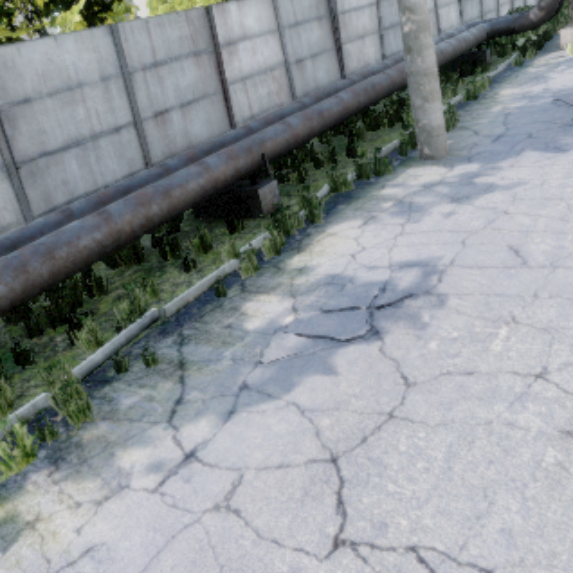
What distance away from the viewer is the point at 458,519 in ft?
12.3

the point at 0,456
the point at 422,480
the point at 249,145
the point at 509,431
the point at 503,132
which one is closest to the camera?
the point at 422,480

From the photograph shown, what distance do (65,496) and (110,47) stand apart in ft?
27.5

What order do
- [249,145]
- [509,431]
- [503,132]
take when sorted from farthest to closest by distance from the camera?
[503,132]
[249,145]
[509,431]

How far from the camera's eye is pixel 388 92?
1321cm

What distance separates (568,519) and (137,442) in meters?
3.05

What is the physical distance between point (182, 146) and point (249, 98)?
2.79 meters

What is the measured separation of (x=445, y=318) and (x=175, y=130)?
7.91 metres

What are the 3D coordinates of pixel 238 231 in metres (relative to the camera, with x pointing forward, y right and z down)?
(9.13, -0.79, -0.90)

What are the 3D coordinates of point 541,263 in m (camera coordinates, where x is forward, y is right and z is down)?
(6.38, 2.56, -0.28)

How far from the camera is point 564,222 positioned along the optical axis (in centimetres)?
718

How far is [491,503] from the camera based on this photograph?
3829 millimetres

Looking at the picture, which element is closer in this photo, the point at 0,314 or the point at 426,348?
the point at 426,348

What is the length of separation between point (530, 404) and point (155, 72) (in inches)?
368

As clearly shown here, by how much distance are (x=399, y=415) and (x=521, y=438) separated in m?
0.82

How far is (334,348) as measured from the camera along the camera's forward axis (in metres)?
5.64

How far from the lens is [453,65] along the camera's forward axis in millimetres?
19419

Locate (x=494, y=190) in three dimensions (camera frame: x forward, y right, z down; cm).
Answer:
(860, 289, -142)

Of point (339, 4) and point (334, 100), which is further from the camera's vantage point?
point (339, 4)

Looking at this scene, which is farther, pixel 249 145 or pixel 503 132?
pixel 503 132

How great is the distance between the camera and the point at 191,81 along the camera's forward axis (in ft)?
39.2

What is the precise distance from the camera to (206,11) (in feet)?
39.5

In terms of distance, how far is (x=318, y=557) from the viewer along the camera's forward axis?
366 cm
